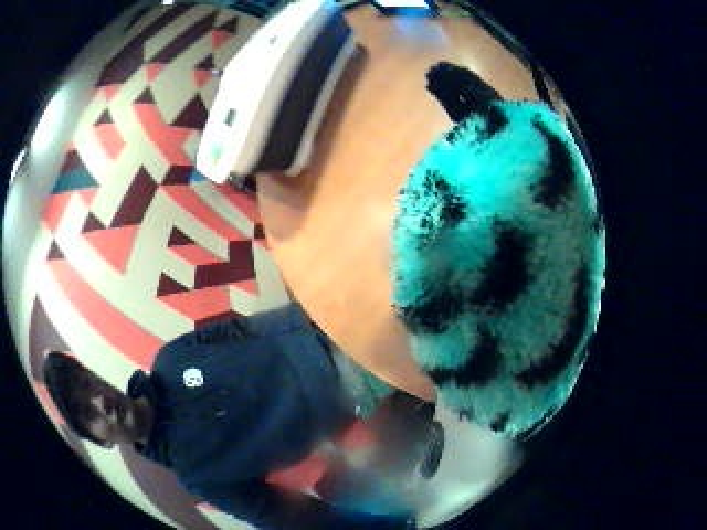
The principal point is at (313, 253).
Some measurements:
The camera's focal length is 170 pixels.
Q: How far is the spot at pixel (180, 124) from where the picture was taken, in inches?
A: Maybe 53.5 in.
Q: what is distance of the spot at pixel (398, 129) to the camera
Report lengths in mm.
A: Estimated at 141 mm.
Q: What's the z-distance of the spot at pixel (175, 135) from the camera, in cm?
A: Estimated at 137.8 cm.
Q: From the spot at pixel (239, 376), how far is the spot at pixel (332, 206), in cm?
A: roughly 35.6 cm
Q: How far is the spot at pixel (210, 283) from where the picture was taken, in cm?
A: The spot at pixel (210, 283) sits about 122.7 cm away.
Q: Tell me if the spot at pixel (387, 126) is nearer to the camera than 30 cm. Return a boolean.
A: True
